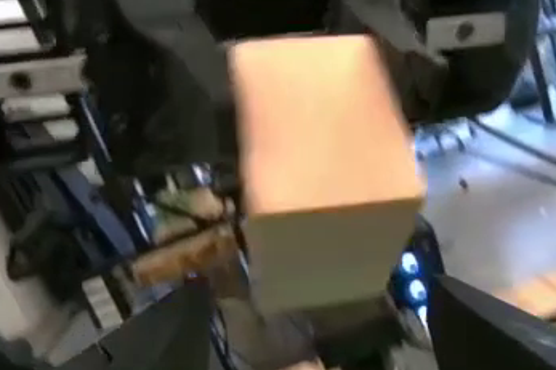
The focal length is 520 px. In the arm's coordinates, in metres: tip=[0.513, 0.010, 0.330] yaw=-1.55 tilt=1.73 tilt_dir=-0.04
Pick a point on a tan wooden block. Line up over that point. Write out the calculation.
Tan wooden block: at (319, 156)
Going straight down, the gripper lands at: (333, 303)
Gap right in the image: about 0.007 m, ignoring height (the point only appears left of the landing spot because of the viewpoint)
Gap up in the image: about -0.008 m, ignoring height (the point only appears above the landing spot because of the viewpoint)
Image right, in the arm's axes = (cos(yaw), sin(yaw)) = (cos(-1.55), sin(-1.55)) = (0.021, -1.000)
Image up, in the arm's axes = (-sin(yaw), cos(yaw)) = (1.000, 0.021)
Move = gap right * image right + gap up * image up = 0.007 * (0.021, -1.000) + (-0.008) * (1.000, 0.021) = (-0.008, -0.007) m
New position = tip + move = (0.513, 0.010) + (-0.008, -0.007) = (0.505, 0.003) m
Distance to move = sqrt((-0.008)^2 + (-0.007)^2) = 0.011 m
Lined up before the move (within 0.02 m)? 0.011 < 0.02, so yes
